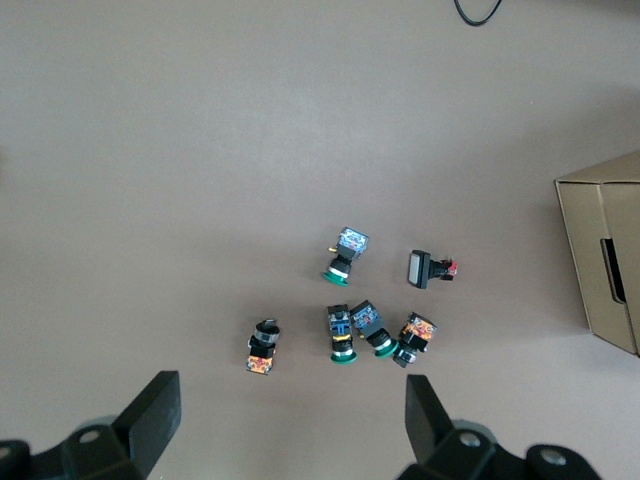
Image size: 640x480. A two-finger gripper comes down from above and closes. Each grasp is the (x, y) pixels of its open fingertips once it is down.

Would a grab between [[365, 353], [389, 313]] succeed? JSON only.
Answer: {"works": true}

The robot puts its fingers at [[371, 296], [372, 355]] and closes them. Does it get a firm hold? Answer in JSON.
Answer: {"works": true}

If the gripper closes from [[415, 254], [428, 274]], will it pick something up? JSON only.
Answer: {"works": false, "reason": "too_narrow"}

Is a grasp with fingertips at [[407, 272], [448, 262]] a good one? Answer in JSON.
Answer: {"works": false, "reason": "slips"}

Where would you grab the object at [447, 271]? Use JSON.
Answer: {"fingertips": [[400, 273], [461, 261]]}

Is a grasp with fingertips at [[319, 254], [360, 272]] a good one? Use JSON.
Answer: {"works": true}

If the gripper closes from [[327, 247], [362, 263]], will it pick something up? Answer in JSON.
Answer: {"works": true}

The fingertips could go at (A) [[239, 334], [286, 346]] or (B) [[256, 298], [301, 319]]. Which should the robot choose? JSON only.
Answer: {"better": "A", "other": "misses"}

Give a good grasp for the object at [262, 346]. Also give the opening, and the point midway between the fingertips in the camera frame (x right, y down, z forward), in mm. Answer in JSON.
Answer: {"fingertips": [[242, 338], [282, 347]], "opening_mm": 59, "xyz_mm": [-88, 149, 565]}

